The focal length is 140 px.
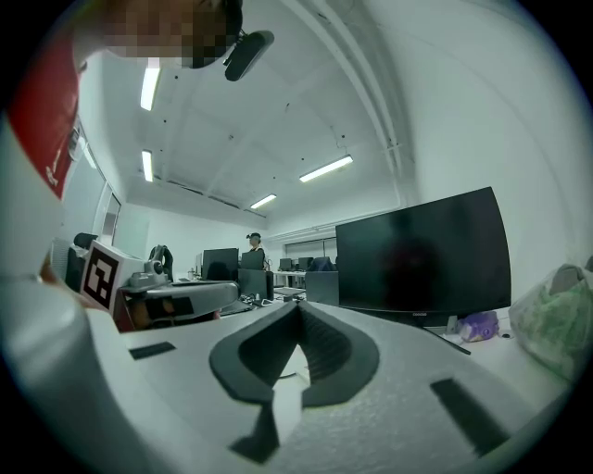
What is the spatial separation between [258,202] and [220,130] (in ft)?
7.556

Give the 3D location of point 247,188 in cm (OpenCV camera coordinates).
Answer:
(-171.5, -151.2, 444.1)

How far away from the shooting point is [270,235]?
6.047 metres

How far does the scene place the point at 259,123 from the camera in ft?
6.918

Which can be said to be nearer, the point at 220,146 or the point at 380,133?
the point at 380,133

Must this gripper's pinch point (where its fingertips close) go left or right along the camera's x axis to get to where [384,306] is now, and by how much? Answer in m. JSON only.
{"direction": "right", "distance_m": 0.317}

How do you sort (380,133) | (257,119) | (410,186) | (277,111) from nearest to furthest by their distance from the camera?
(380,133)
(277,111)
(257,119)
(410,186)

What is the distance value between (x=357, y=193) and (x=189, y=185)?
539.9 cm

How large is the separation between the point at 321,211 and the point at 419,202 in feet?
8.982

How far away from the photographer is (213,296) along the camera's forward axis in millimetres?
130

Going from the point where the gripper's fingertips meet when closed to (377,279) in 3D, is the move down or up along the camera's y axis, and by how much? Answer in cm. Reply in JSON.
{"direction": "down", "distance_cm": 11.7}

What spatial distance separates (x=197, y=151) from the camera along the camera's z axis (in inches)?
104.72

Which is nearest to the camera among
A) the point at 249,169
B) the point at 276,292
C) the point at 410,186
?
the point at 276,292

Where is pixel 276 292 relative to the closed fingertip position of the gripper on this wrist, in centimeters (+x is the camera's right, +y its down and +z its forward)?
(-21.5, 54.7, 123.1)

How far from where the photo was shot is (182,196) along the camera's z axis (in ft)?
12.761

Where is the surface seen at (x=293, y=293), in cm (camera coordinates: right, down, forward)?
(-5.1, 58.5, 126.9)

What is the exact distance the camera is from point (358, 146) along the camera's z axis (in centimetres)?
267.4

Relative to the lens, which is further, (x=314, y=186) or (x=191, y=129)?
(x=314, y=186)

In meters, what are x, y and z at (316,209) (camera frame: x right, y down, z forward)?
(0.590, -0.770, 4.528)

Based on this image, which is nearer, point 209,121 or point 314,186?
point 209,121

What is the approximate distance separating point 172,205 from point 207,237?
158.2 centimetres

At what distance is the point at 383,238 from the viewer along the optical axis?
47.0 centimetres

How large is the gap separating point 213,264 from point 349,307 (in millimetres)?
1513

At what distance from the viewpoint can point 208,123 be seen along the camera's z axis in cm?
202.9

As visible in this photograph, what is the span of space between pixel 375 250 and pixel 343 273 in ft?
0.541

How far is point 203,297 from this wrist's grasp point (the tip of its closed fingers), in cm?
9.6

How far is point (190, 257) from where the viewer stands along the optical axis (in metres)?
3.776
